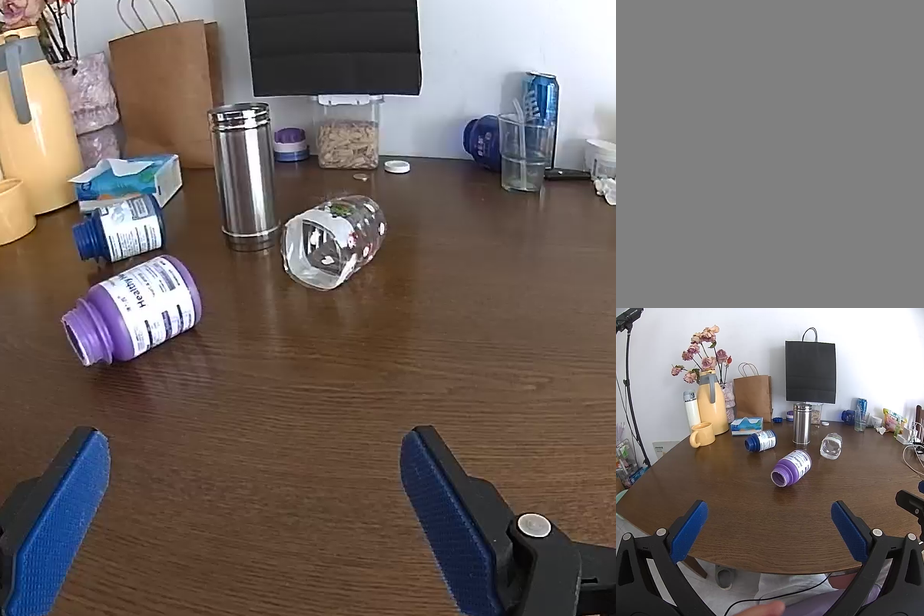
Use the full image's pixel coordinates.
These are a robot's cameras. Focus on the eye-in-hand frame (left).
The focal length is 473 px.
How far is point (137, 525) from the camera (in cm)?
23.6
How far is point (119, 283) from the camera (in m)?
0.339
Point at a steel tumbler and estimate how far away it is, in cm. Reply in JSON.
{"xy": [243, 176], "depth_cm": 46.6}
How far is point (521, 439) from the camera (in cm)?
25.2
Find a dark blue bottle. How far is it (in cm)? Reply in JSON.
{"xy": [120, 229], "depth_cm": 48.0}
